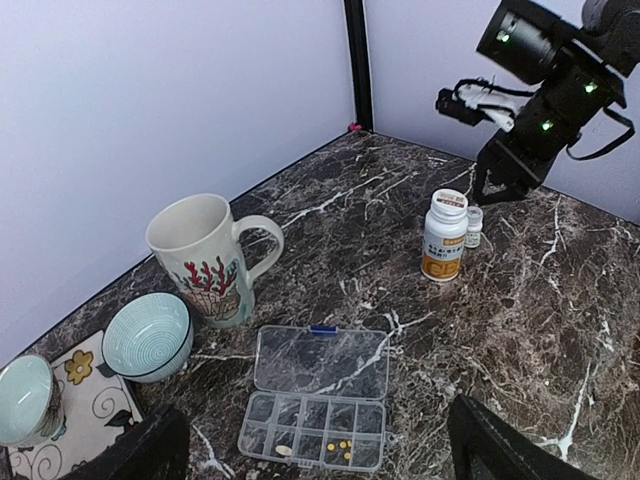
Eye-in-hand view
What's the z-distance of the spot at pixel <277, 48> from the camera? No need to be exact.
568mm.

What's the z-distance of the spot at pixel <577, 302> from the camera? No need to be exact.
328mm.

What's the z-distance of the spot at pixel <329, 357> from the camera? No need to be exact.
344mm.

What's the z-distance of the spot at pixel <538, 305> from the camera? No need to be exact.
341mm.

What's the z-distance of the spot at pixel <459, 56> from the camera? No need to be exact.
559mm.

What's the z-distance of the spot at pixel <288, 253> from the camera? No need to be exact.
474mm.

How far is the spot at pixel <538, 305> to the spot at pixel <277, 48>? No need to be exact.
592mm.

